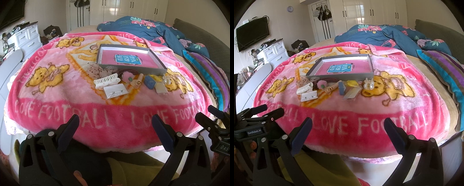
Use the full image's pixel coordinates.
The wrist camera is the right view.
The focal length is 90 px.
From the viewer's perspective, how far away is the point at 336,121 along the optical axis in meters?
0.23

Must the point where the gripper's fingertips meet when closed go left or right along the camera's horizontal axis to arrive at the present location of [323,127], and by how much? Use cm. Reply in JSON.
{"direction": "left", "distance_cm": 7.2}

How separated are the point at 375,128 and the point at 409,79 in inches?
11.08

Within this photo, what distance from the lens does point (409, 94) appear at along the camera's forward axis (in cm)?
26.5

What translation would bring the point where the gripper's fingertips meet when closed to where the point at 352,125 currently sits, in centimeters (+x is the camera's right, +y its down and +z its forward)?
(0.9, 4.5, 9.2)

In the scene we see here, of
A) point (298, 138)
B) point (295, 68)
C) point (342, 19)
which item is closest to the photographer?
point (298, 138)

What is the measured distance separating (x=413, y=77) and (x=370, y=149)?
0.37 m

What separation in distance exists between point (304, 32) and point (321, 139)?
3.25m

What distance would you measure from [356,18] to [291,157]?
2.95 m

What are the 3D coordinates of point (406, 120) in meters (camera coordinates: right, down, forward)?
(0.165, 0.075, 0.204)

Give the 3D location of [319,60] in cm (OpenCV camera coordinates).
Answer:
(-18.0, -20.8, 50.0)

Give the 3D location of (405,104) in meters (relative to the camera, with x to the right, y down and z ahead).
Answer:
(0.181, 0.033, 0.238)

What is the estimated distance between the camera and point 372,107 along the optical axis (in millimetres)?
250

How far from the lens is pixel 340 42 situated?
69.5cm

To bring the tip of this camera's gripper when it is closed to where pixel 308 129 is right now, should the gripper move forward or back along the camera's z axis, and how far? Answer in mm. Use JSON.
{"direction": "back", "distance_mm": 37}

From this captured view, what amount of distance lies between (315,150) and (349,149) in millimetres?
112

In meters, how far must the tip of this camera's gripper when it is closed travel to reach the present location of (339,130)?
0.11

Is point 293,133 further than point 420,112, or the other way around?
point 420,112

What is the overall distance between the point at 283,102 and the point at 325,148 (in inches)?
10.19

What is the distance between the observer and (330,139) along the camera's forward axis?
0.699ft

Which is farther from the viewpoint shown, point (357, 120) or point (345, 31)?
point (345, 31)

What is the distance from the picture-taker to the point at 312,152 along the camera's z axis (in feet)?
0.88

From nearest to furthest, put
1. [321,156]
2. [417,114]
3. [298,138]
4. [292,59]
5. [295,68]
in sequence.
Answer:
[298,138]
[417,114]
[321,156]
[295,68]
[292,59]

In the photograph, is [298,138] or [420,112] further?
[420,112]

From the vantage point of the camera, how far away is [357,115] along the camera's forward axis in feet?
0.78

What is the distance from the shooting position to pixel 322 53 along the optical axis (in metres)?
0.69

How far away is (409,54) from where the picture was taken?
546 millimetres
